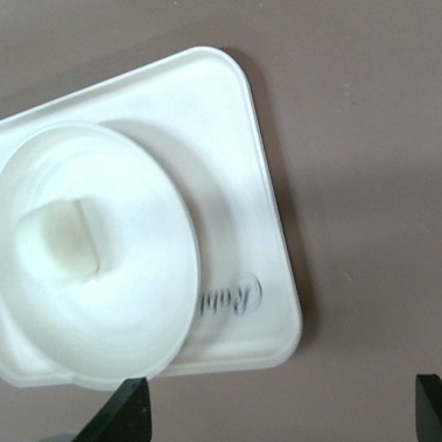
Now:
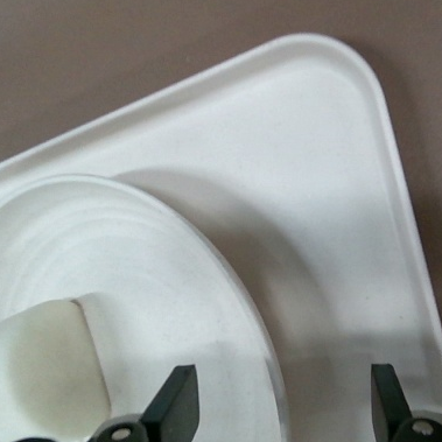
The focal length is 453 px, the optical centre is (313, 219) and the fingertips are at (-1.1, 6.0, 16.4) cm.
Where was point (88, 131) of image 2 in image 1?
[79, 95]
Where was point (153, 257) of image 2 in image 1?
[124, 173]
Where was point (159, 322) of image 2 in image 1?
[127, 212]
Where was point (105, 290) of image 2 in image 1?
[94, 194]
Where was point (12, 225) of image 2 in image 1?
[32, 153]
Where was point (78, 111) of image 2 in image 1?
[71, 80]
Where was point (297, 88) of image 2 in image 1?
[204, 76]
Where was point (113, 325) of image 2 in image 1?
[100, 214]
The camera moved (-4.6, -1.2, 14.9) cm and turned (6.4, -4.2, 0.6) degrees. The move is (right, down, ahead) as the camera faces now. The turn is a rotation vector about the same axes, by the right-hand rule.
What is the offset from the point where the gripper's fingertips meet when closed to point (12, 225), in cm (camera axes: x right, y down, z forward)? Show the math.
In image 1: (32, 153)
Lens distortion: small
With the camera's turn undone = (32, 153) rotated by (-6.4, 4.2, -0.6) degrees = (78, 208)
Shift in x = 78 - 12 = 66 px
Pixels from centre = 78 - 313 = -235 px
Depth = (focal length × move right - pixels from centre × move ahead) / shift = (453 × (-4.6) - (-235) × 14.9) / 66 = (-2083.8 - (-3501.5)) / 66 = 1417.7 / 66 = 21.5 cm
Right of the camera ≈ -14.5 cm
Down from the camera ≈ 0.3 cm
Offset = (right, down, depth) - fingertips = (-14.5, 0.3, 21.5) - (-1.1, 6.0, 16.4) = (-13.4, -5.7, 5.1) cm
Between the fingers? no
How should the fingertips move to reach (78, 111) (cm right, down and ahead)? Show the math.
In image 1: (71, 80)
Lens distortion: small
With the camera's turn undone = (71, 80) rotated by (-6.4, 4.2, -0.6) degrees = (117, 140)
Shift in x = 117 - 78 = 39 px
Pixels from centre = 117 - 313 = -196 px
Depth = (focal length × move right - pixels from centre × move ahead) / shift = (453 × (-4.6) - (-196) × 14.9) / 39 = (-2083.8 - (-2920.4)) / 39 = 836.6 / 39 = 21.5 cm
Right of the camera = (x - centre x) × depth / focal length = (78 - 313) × 21.5 / 453 = -11.2 cm
Down from the camera = (y - centre y) × depth / focal length = (111 - 219) × 21.5 / 453 = -5.1 cm
Offset = (right, down, depth) - fingertips = (-11.2, -5.1, 21.5) - (-1.1, 6.0, 16.4) = (-10.1, -11.1, 5.1) cm
Between the fingers? no
